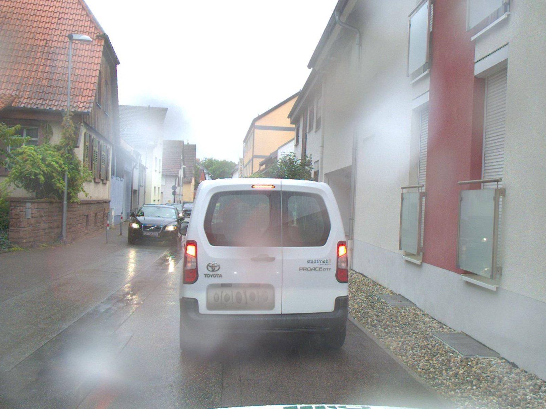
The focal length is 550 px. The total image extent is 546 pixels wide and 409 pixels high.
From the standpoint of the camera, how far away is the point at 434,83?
27.3 feet

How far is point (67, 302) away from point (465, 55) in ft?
22.3

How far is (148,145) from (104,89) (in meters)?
24.1

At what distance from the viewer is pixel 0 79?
19.4m

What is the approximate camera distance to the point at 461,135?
23.7 feet

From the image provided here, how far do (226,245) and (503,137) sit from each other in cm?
351

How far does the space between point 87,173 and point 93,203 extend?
162 inches

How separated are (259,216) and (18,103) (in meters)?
16.0

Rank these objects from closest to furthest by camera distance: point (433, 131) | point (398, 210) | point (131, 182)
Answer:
point (433, 131) < point (398, 210) < point (131, 182)

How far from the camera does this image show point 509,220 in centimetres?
581

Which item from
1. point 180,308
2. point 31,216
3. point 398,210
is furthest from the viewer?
point 31,216

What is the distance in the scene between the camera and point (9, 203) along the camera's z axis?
16.9 m

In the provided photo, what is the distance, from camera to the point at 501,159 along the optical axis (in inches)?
254

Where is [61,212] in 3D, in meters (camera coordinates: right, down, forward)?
(-6.72, 0.24, 17.87)

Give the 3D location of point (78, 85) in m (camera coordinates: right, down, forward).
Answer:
(-6.88, -4.03, 19.81)

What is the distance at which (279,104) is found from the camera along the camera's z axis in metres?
54.2

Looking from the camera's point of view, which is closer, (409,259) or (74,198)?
(409,259)

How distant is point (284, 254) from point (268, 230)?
28 cm

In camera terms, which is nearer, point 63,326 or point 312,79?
point 63,326

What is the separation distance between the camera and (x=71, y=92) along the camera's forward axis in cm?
1773

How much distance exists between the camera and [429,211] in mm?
8430

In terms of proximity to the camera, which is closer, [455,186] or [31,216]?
[455,186]

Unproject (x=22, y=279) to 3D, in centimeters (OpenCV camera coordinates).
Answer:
(-470, 135, 1057)
